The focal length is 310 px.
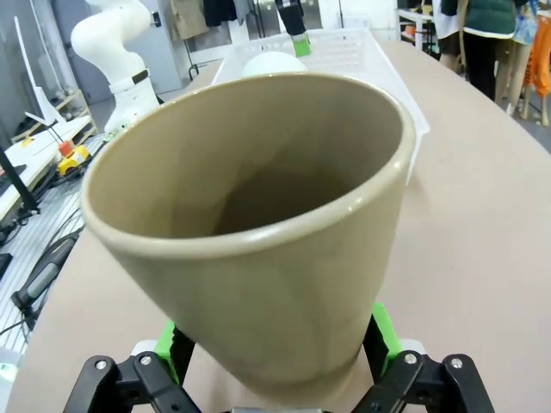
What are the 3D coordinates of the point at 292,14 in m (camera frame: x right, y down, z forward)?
(0.022, -0.265, 0.348)

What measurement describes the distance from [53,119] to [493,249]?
3.522 ft

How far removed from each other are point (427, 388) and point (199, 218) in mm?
104

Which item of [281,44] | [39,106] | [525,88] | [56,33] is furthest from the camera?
[56,33]

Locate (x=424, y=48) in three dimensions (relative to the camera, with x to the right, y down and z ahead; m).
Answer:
(1.344, -1.525, 2.312)

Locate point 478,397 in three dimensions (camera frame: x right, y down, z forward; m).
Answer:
(0.058, 0.051, 0.065)

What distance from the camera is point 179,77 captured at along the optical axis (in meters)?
3.511

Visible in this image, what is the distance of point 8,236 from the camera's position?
0.606 m

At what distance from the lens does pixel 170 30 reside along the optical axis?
3.191 meters

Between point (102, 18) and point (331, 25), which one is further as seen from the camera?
point (331, 25)

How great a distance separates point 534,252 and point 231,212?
0.252 m

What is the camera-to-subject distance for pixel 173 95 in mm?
3495

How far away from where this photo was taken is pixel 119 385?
0.273 feet

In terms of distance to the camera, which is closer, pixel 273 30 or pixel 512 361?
pixel 512 361

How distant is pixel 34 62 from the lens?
7.265ft

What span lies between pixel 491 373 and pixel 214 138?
206 mm

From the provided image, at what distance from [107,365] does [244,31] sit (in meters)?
4.056

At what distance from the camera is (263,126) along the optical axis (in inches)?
4.43

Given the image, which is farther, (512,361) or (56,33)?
(56,33)

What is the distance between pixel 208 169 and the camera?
0.115 meters

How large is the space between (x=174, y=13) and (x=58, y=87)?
62.28 inches

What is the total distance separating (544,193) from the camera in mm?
246

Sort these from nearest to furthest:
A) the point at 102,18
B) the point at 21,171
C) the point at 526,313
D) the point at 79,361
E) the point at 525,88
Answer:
the point at 526,313
the point at 79,361
the point at 102,18
the point at 21,171
the point at 525,88
